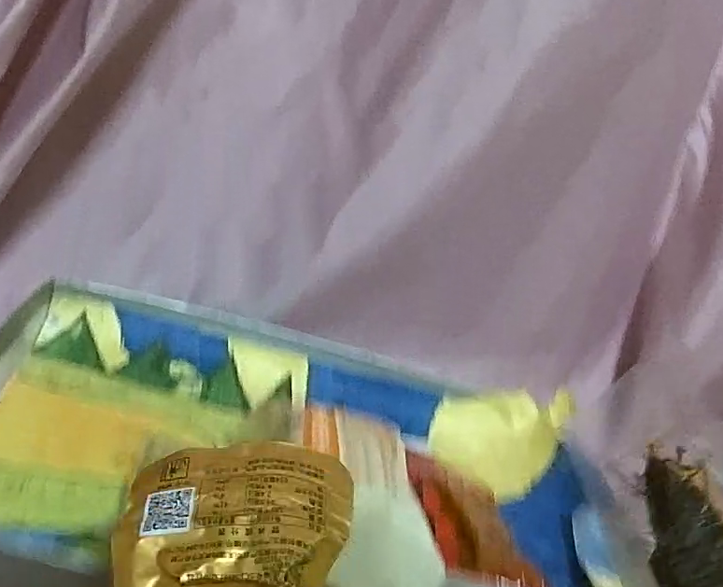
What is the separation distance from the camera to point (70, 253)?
0.469 meters

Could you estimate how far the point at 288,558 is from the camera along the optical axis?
14.1cm

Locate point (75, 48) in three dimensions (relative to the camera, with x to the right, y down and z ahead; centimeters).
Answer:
(-15.4, -14.8, 36.1)

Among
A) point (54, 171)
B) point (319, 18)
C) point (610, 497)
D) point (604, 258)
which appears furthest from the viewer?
point (604, 258)

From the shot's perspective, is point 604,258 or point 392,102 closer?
point 392,102

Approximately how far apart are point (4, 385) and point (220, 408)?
127 mm

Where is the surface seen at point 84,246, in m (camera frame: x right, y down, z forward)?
(-0.195, -0.039, 0.474)

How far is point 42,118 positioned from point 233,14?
0.184m

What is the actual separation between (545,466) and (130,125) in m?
0.371

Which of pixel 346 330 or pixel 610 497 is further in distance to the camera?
pixel 346 330

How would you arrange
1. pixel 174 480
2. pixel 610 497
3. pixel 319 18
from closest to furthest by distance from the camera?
pixel 174 480
pixel 610 497
pixel 319 18

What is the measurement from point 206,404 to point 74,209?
187mm

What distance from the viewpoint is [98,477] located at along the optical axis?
0.285 m

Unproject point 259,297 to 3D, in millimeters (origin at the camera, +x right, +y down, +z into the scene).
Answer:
(-76, 3, 524)

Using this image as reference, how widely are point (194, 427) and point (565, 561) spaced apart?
21.8 centimetres

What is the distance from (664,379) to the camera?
0.653m

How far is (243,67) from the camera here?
0.492 m

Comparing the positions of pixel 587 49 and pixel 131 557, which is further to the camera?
pixel 587 49

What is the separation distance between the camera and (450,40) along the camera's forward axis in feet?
1.566

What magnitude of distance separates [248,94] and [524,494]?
1.095ft

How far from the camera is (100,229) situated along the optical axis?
1.568 feet

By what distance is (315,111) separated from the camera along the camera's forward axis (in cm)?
50.2

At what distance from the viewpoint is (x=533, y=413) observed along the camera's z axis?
1.580 ft
